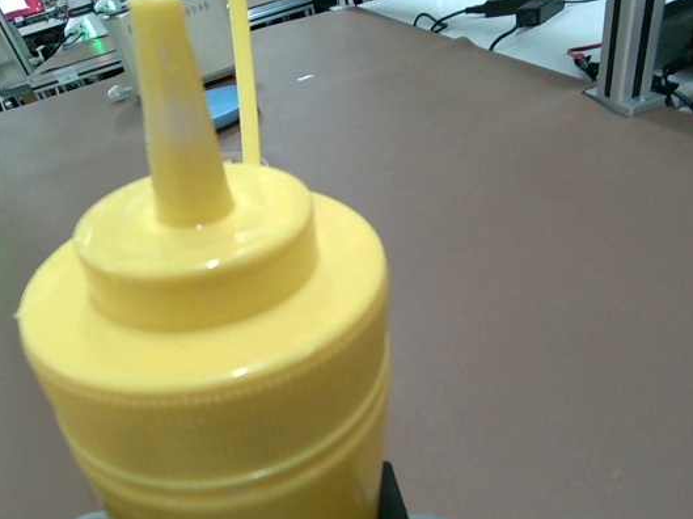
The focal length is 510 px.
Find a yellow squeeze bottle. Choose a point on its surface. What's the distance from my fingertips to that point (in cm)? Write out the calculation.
Where the fingertips would meet: at (280, 486), depth ≈ 16.4 cm
Yellow squeeze bottle: at (203, 326), depth ≈ 7.0 cm
Forward = object depth - fingertip depth = 7.0 - 16.4 = -9.4 cm
Right of the fingertips ≈ -0.4 cm
Down from the fingertips ≈ -5.6 cm
Total distance = √(forward² + right² + down²) = √((-9.4)² + (-0.4)² + (-5.6)²) = 10.9 cm
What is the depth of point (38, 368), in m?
0.071
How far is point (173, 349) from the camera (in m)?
0.068
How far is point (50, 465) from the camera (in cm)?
33.6
